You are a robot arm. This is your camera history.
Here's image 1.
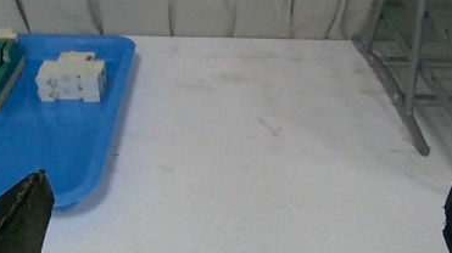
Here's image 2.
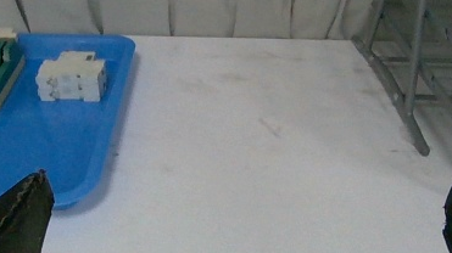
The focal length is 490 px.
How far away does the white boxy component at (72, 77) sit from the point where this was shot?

~0.589m.

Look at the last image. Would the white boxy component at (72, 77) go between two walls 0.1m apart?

Yes.

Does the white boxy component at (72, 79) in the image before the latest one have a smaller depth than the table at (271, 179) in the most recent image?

No.

